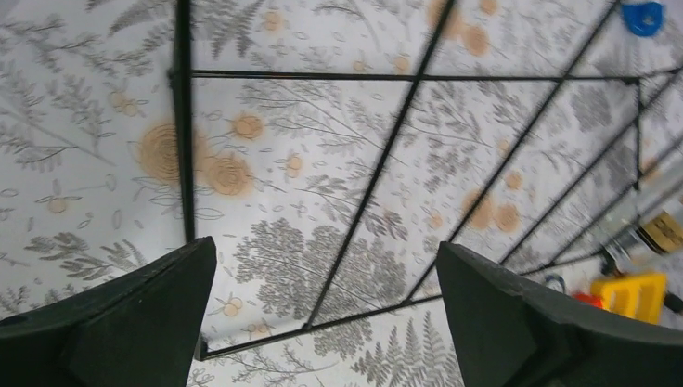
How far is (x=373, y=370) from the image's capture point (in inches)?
13.76

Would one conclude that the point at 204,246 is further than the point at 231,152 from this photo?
No

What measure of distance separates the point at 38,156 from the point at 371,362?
0.29 metres

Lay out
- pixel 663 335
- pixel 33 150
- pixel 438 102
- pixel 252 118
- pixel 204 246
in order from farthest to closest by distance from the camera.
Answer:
pixel 438 102 > pixel 252 118 > pixel 33 150 > pixel 204 246 > pixel 663 335

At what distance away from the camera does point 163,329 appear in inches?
4.06

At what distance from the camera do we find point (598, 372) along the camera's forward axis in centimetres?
6.2

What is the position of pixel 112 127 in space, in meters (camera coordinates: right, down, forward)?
(-0.150, -0.043, 0.258)

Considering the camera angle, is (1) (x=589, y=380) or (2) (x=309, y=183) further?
(2) (x=309, y=183)

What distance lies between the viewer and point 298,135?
12.30 inches

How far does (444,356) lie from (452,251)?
0.948 ft

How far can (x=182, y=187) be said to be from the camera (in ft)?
0.91

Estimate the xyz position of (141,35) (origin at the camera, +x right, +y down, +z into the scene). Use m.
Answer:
(-0.134, -0.105, 0.263)

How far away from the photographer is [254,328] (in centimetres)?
30.2

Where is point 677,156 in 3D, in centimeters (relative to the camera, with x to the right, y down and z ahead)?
(44.9, -4.9, 53.9)

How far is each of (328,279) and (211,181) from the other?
123mm

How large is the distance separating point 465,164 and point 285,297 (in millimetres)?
209

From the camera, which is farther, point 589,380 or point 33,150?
point 33,150

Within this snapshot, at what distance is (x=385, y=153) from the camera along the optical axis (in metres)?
0.35

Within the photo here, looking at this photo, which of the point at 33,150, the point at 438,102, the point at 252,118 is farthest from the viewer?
the point at 438,102

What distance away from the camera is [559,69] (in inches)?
17.09

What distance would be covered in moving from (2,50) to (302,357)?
29.1 cm

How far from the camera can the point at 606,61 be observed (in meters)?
0.47

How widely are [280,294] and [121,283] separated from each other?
0.22 meters
